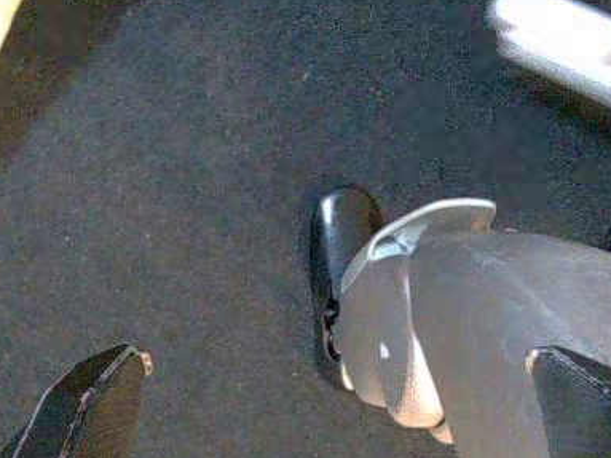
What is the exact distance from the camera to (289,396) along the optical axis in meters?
0.62

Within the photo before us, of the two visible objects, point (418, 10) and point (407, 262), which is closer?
point (407, 262)

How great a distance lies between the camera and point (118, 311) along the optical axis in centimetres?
61.6

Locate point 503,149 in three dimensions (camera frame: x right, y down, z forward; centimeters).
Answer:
(18.2, -7.3, 61.0)

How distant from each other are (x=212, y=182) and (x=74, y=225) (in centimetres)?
13.7

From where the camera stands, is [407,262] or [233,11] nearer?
[407,262]

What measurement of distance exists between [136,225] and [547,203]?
15.19 inches

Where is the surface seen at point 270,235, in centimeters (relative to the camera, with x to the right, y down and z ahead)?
(-3.3, 0.6, 61.3)

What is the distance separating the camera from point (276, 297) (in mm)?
617

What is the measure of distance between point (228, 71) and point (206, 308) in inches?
8.70

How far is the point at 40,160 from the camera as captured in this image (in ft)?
1.98

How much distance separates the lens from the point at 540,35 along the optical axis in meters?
0.59

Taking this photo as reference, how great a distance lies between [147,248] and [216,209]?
0.07 m

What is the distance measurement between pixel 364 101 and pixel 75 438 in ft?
1.81

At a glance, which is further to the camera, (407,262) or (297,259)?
(297,259)

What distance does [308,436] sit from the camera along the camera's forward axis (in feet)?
2.06

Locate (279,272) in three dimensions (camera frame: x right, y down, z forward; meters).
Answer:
(-0.024, 0.041, 0.615)

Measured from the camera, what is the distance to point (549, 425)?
0.10m

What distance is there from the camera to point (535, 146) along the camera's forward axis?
61.0cm

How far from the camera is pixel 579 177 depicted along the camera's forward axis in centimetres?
61.3

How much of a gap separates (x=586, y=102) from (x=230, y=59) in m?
0.33
